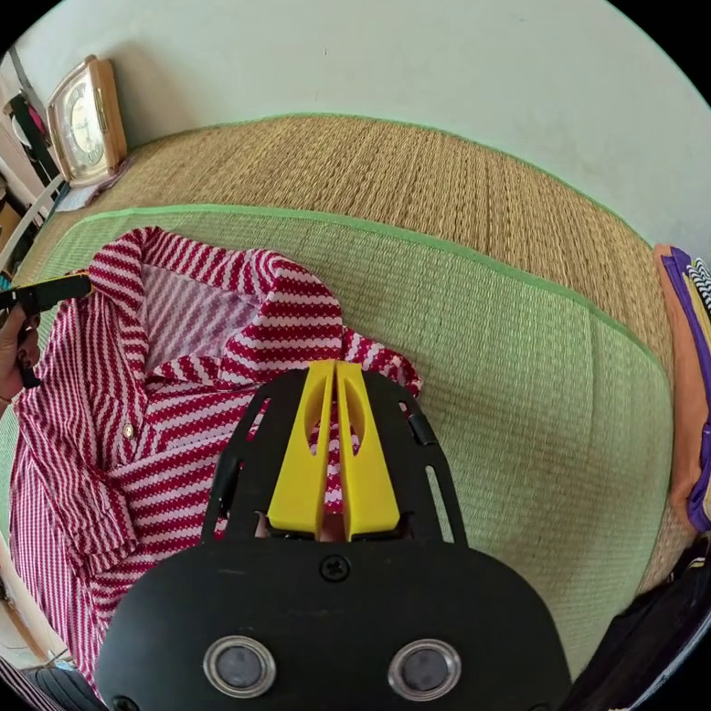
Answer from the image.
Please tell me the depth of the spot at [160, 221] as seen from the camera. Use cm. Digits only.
21.1
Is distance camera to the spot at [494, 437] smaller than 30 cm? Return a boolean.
True
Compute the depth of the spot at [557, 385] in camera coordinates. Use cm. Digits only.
14.9
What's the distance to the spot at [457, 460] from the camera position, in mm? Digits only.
138
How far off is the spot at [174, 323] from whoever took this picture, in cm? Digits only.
16.9
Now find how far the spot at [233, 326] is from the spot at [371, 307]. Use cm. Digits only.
9.7
